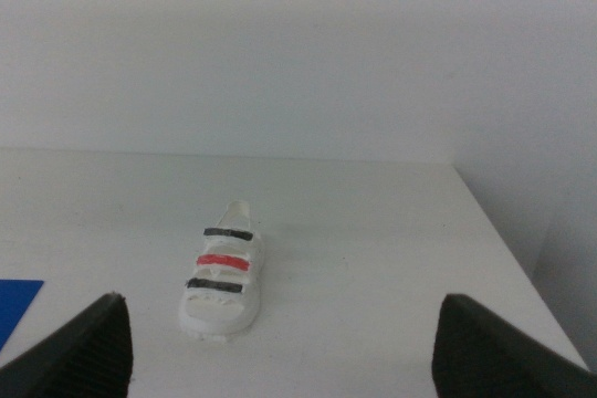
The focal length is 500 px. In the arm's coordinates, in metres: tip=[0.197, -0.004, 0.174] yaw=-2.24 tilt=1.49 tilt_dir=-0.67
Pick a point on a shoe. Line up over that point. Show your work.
Shoe: pixel (221, 271)
Going straight down, the gripper lands: below the image
Offset right in the image ≈ -0.030 m
Offset up in the image ≈ 0.222 m
Image right, in the arm's axes = (cos(yaw), sin(yaw)) = (cos(-2.24), sin(-2.24)) = (-0.620, -0.784)
Image up, in the arm's axes = (-sin(yaw), cos(yaw)) = (0.784, -0.620)
Move = offset right * image right + offset up * image up = -0.030 * (-0.620, -0.784) + 0.222 * (0.784, -0.620) = (0.193, -0.114) m
Target = tip + move = (0.197, -0.004) + (0.193, -0.114) = (0.390, -0.118) m
Length of the move = sqrt(0.193^2 + (-0.114)^2) = 0.224 m
Lined up to begin with (within 0.02 m)? 0.224 >= 0.02, so no
